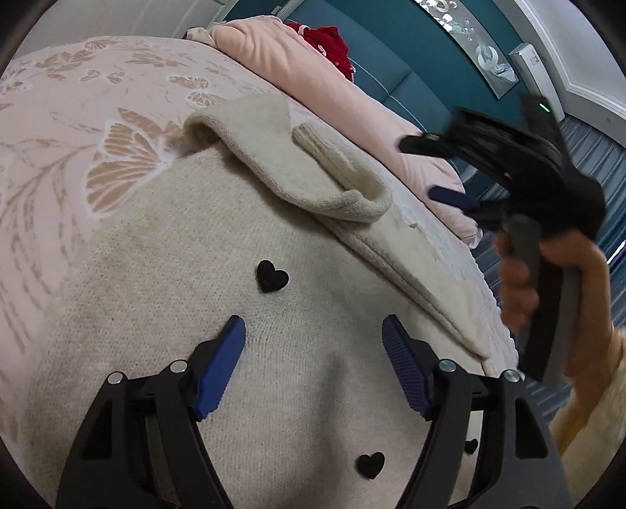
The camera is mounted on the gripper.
> what is distance of the spot at pixel column 411, row 205 to the camera
1) 71.2 cm
2) 148.1 cm
3) 34.2 cm
1
> In terms of distance to the camera, which is greater: the spot at pixel column 463, row 96 or the spot at pixel column 196, row 231?
1) the spot at pixel column 196, row 231
2) the spot at pixel column 463, row 96
2
> Distance of the spot at pixel column 181, row 220 relative to the spot at pixel column 240, row 348?
1) 4.0 cm
2) 7.1 cm
2
> So which is further, the spot at pixel column 294, row 460 or the spot at pixel column 181, row 220?
1) the spot at pixel column 294, row 460
2) the spot at pixel column 181, row 220
2
> How far from the spot at pixel column 366, row 114 is the spot at pixel column 294, row 460?
1) 41.2 cm
2) 85.9 cm
3) 179.0 cm
2
> Determine whether the spot at pixel column 366, row 114 is positioned farther from the camera than the spot at pixel column 240, row 348.
1) No
2) Yes
2
> The spot at pixel column 196, row 231 to the spot at pixel column 411, row 205, how far?
1) 72.1 cm
2) 114.9 cm
3) 45.3 cm
1
